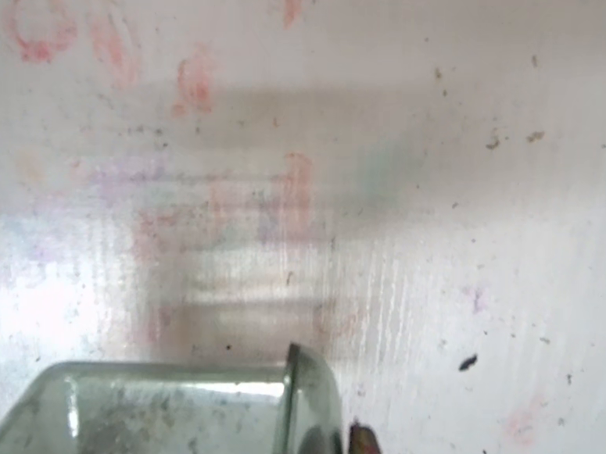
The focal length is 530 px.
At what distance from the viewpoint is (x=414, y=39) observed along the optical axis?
0.364ft

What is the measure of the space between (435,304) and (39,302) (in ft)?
0.32

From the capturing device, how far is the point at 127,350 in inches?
5.53

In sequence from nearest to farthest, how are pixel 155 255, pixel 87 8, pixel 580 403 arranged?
pixel 87 8
pixel 155 255
pixel 580 403

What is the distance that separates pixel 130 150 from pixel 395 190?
0.06 metres

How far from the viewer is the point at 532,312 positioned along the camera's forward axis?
0.457 feet

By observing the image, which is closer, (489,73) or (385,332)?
(489,73)

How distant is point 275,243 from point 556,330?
0.08 metres

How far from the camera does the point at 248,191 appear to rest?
0.12 m

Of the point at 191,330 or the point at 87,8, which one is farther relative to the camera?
the point at 191,330

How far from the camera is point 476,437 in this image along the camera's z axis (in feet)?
0.52

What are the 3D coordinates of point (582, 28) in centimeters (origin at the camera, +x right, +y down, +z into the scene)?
(6.2, -4.1, 10.9)

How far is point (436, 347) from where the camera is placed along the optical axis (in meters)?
0.14

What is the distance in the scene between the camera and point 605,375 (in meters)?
0.15

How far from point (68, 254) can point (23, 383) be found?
0.04 metres

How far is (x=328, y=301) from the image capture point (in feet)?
0.46

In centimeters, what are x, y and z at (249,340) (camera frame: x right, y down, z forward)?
(-1.3, 2.7, 14.2)

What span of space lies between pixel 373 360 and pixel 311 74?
0.245ft

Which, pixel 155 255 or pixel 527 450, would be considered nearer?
pixel 155 255

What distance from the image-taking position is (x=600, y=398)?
152 mm

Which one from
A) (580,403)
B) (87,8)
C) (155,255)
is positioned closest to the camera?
(87,8)

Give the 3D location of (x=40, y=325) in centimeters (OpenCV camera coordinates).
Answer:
(-6.3, 2.2, 13.5)
